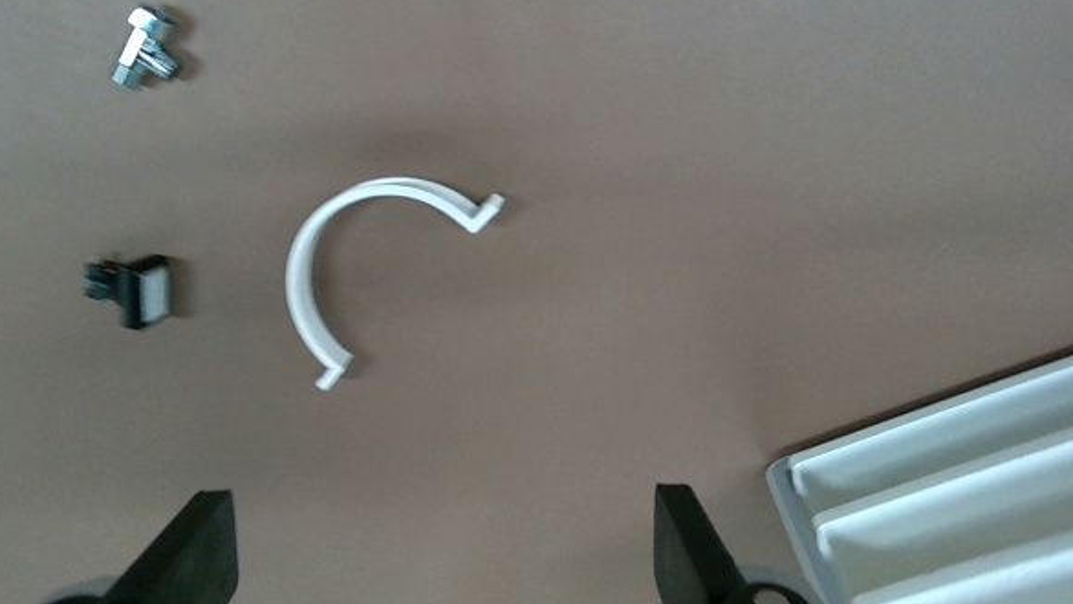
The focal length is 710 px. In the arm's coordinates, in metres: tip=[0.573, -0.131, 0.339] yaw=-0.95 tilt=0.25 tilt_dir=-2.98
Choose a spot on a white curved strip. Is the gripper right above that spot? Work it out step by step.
White curved strip: at (473, 215)
Where the gripper would land: (531, 171)
Error right in the picture ≈ -0.039 m
Error up in the picture ≈ -0.026 m
Picture right, in the arm's axes = (cos(yaw), sin(yaw)) = (cos(-0.95), sin(-0.95)) = (0.582, -0.813)
Picture up, in the arm's axes = (-sin(yaw), cos(yaw)) = (0.813, 0.582)
Move = error right × picture right + error up × picture up = -0.039 × (0.582, -0.813) + (-0.026) × (0.813, 0.582) = (-0.044, 0.017) m
Goal = tip + move = (0.573, -0.131) + (-0.044, 0.017) = (0.529, -0.114) m
Length of the move = √((-0.044)² + 0.017²) = 0.047 m
Lined up (within 0.02 m)? 0.047 ≥ 0.02, so no
